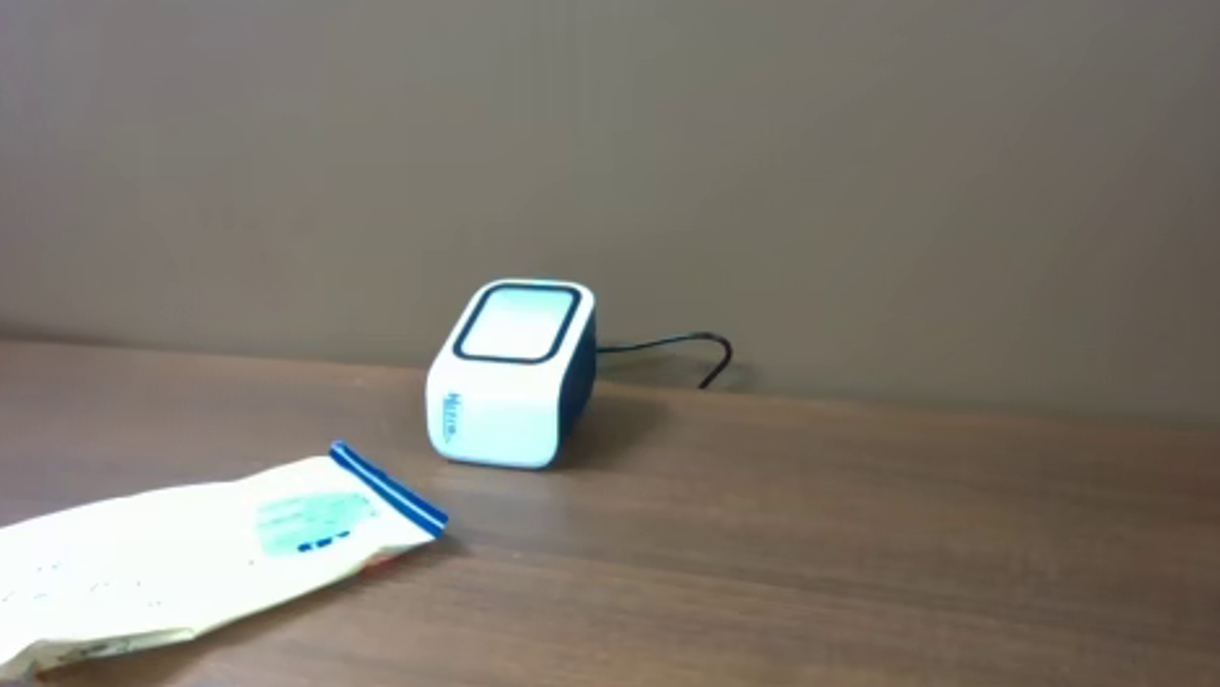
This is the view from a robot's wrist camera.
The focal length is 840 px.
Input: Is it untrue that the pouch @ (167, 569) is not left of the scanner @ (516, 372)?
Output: yes
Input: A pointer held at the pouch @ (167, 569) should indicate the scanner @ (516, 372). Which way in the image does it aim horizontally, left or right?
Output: right
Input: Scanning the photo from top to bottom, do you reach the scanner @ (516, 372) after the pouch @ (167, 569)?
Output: no
